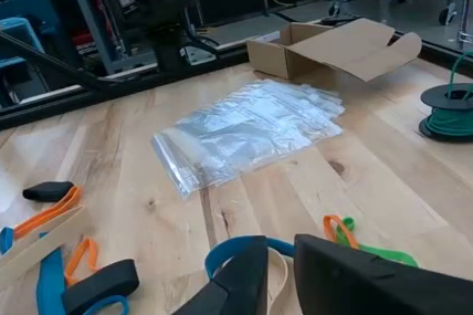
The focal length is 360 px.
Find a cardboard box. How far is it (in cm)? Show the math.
Position in the image: (348, 48)
Edge pixels: (248, 49), (420, 49)
Span in pixels = 420 - 248 = 172 px
Real span ~ 26.2 cm
Depth = focal length * real span / span in pixels = 360 * 26.2 / 172 = 54.8 cm
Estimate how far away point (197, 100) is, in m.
0.576
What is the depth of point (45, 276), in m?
0.293
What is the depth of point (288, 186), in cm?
33.7
